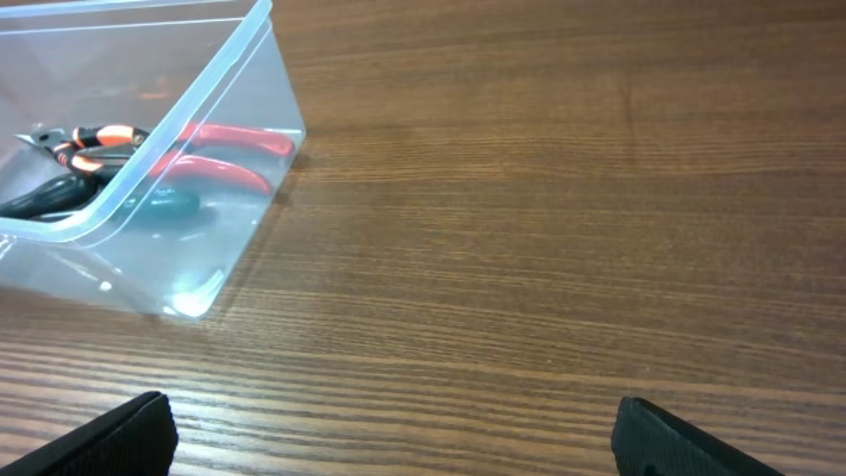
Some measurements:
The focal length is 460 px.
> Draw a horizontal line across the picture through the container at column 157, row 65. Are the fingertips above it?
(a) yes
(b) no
b
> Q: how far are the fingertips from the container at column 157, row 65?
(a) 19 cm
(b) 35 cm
b
